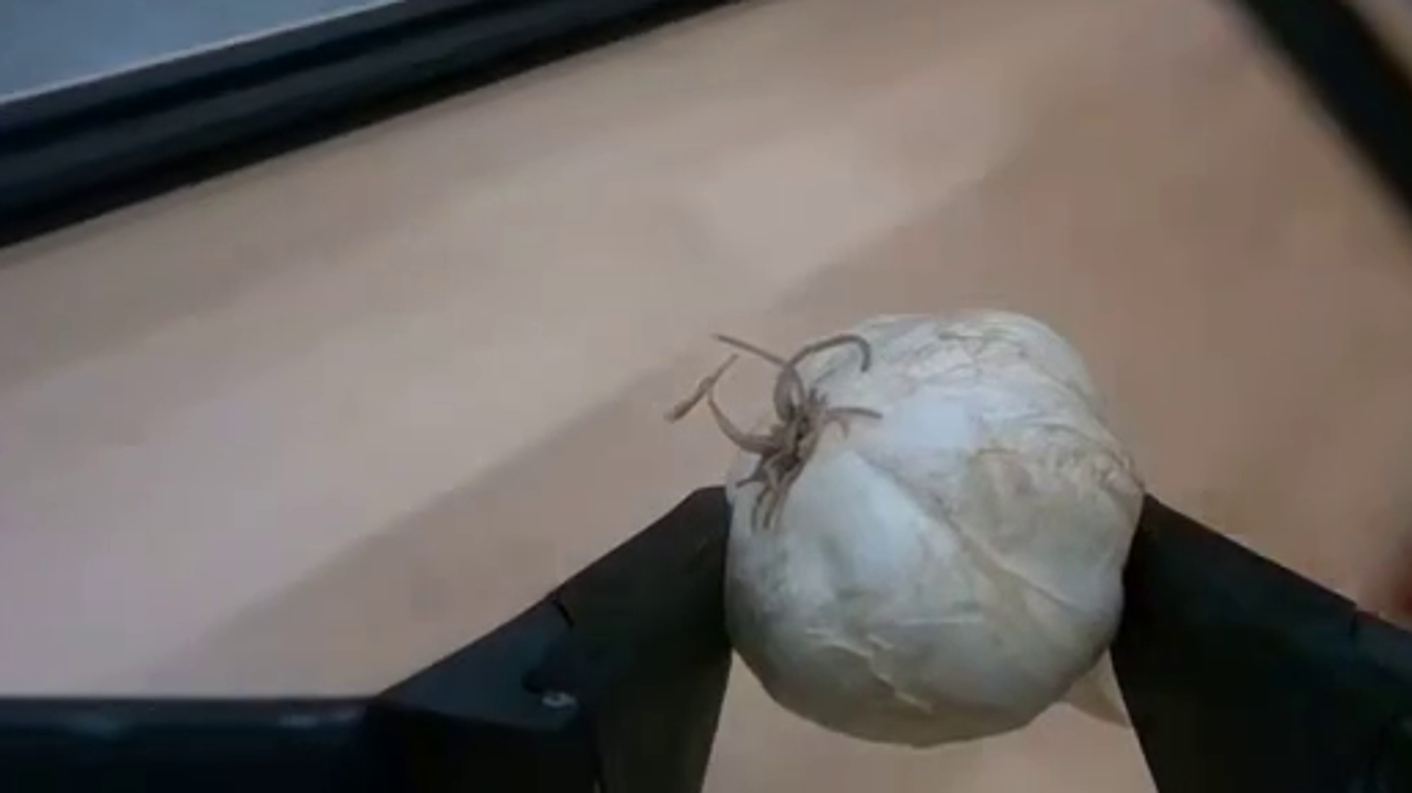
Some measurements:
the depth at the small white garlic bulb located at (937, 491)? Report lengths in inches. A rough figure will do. 3
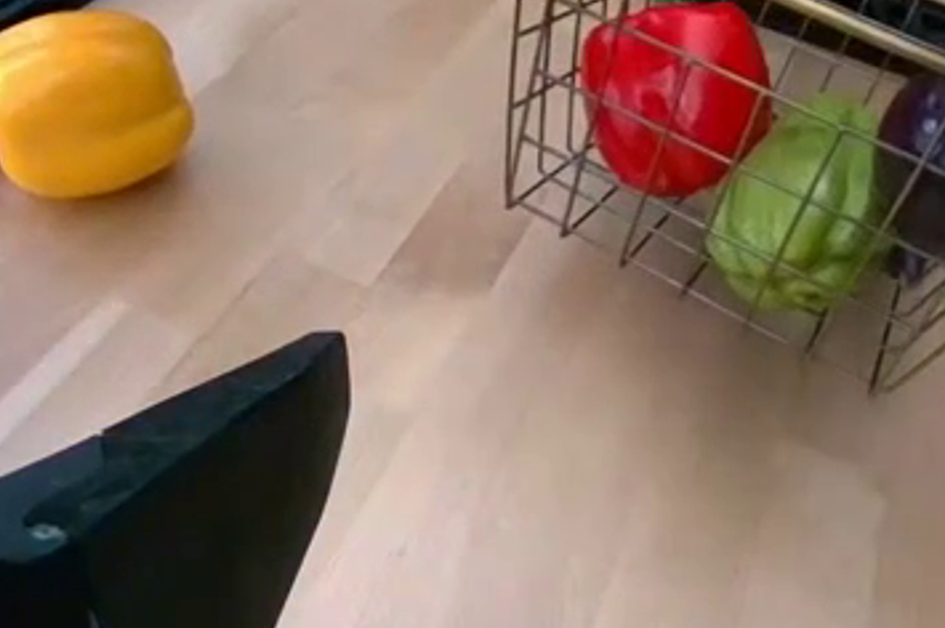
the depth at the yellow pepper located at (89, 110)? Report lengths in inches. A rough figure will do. 14
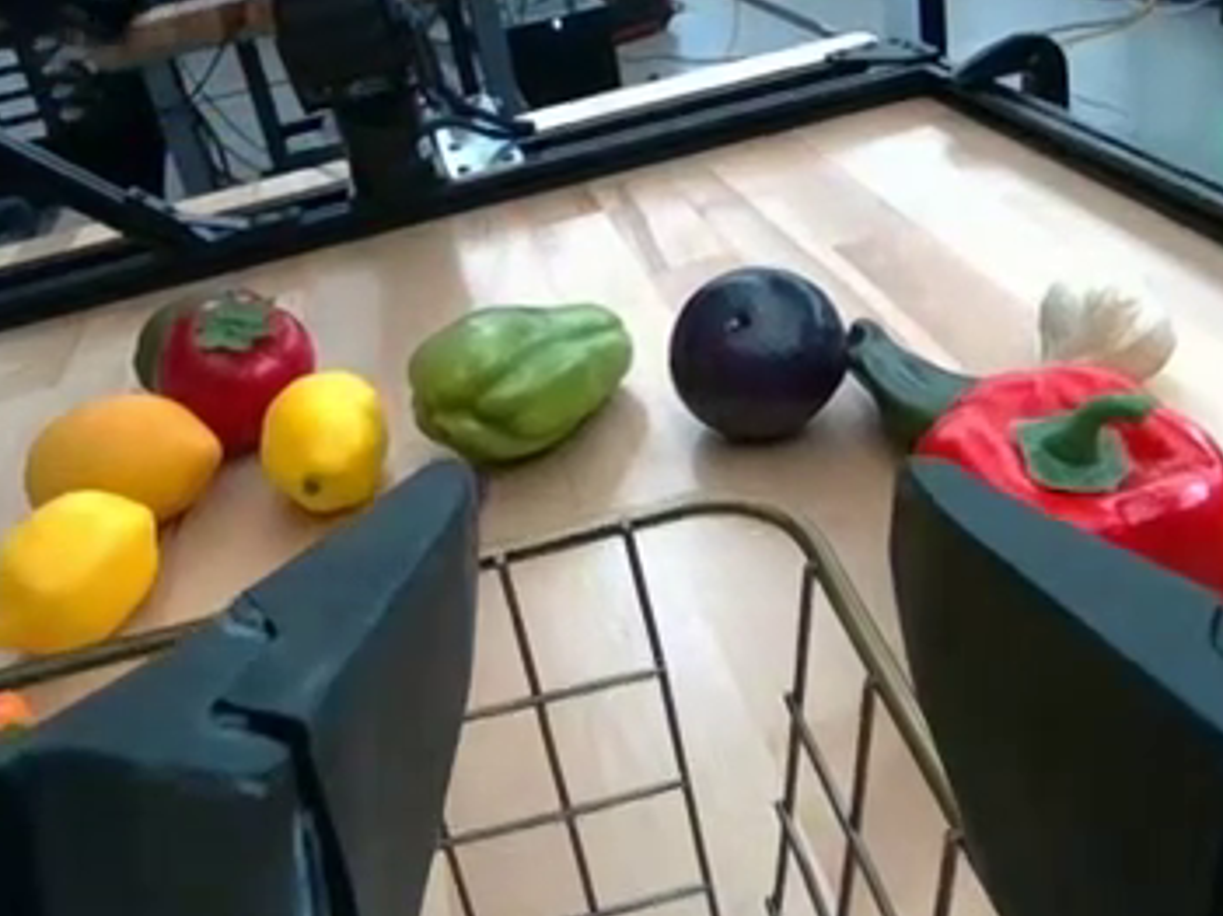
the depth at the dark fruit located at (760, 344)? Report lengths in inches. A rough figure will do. 17
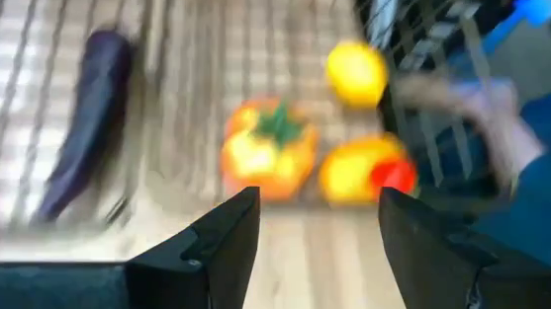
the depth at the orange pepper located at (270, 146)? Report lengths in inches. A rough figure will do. 9
